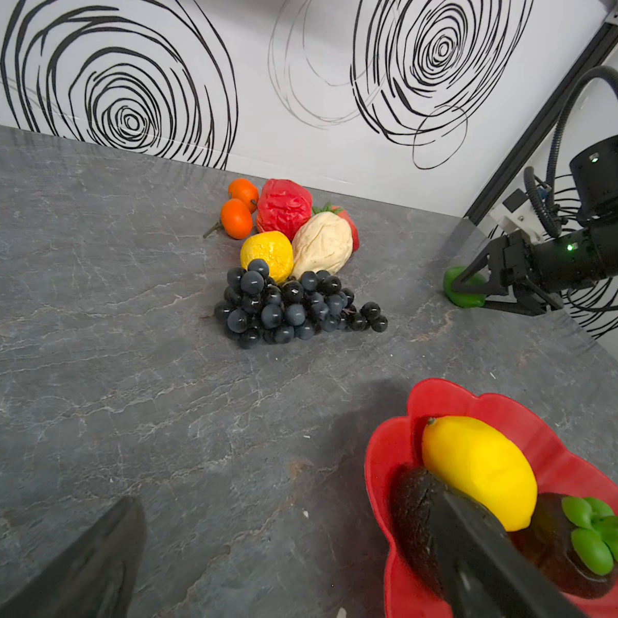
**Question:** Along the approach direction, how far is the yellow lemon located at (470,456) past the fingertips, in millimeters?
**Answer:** 109

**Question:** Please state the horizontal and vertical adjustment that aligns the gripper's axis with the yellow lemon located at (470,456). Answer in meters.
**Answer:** right by 0.124, down by 0.103

